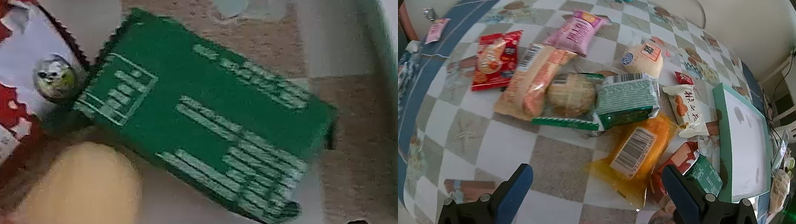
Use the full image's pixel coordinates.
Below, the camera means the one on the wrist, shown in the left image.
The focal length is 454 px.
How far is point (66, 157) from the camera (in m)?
0.131
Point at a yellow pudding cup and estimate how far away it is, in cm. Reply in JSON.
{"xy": [88, 203], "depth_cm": 12.0}
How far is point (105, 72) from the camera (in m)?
0.137
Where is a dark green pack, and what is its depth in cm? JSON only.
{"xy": [213, 122], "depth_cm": 12.7}
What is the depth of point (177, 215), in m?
0.144
